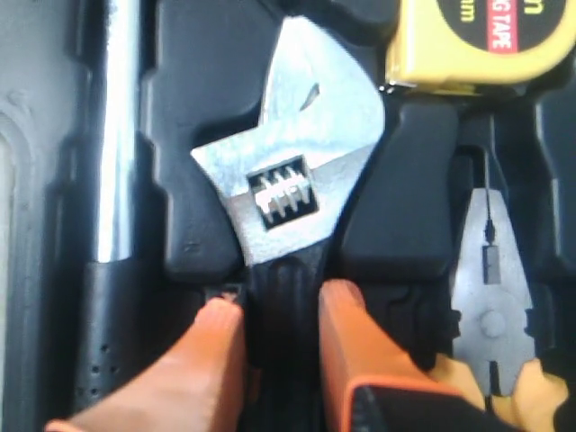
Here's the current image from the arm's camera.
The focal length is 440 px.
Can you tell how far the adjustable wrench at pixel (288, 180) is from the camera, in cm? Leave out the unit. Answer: 11.1
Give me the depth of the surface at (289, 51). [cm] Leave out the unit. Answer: 11.3
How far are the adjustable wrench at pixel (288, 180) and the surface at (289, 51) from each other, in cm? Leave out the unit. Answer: 3.3
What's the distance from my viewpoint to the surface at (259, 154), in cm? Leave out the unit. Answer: 11.0
